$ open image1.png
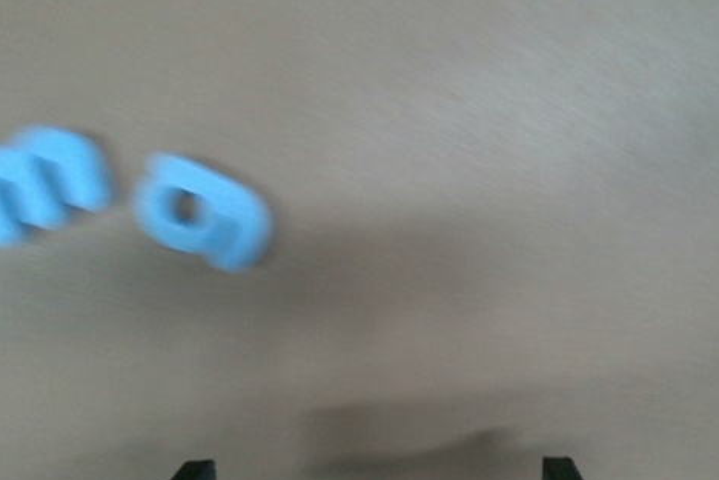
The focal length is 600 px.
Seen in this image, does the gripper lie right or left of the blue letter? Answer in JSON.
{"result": "right"}

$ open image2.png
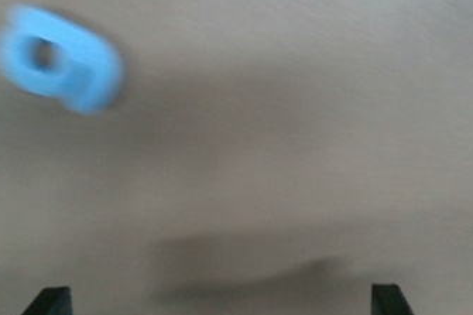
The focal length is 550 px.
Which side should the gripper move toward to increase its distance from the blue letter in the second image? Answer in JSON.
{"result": "right"}

